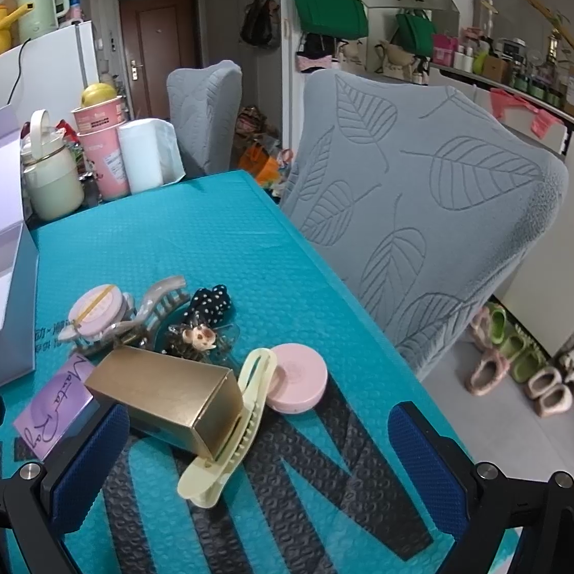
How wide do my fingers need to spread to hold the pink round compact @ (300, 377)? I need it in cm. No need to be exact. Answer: Roughly 4 cm.
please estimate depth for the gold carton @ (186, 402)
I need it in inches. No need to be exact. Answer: About 6 in.
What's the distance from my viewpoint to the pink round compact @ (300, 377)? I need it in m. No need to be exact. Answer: Around 0.21 m.
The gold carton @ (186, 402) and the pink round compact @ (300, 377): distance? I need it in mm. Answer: About 84 mm, straight-line.
